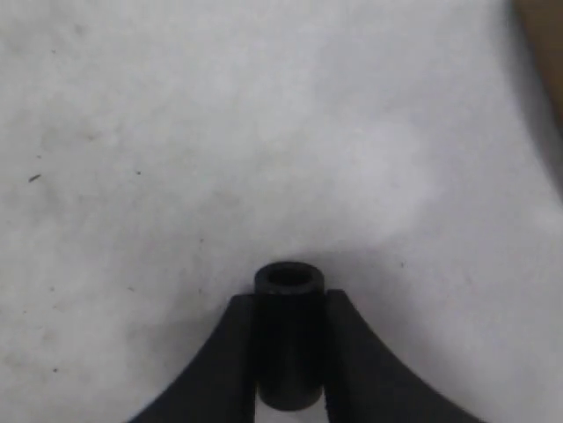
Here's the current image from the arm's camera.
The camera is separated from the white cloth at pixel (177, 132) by 4.6 inches.
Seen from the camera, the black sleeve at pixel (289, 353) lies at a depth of 4.0 inches.
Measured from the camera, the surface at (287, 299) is 3.9 inches away.
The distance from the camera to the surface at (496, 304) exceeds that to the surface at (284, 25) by 1.0 inches.
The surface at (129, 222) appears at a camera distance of 4.8 inches.
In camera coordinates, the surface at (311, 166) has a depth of 4.8 inches.
